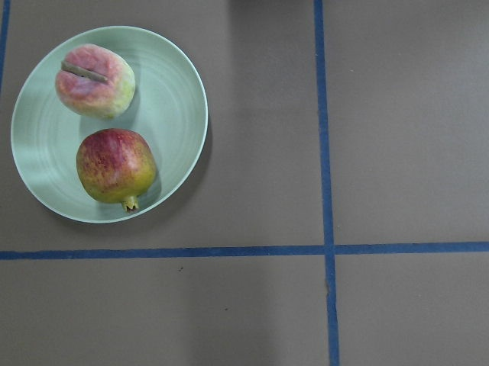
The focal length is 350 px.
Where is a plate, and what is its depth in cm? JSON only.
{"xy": [166, 112], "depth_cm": 40.7}
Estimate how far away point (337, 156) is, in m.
0.386
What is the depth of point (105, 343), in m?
0.382
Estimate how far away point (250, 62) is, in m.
0.412
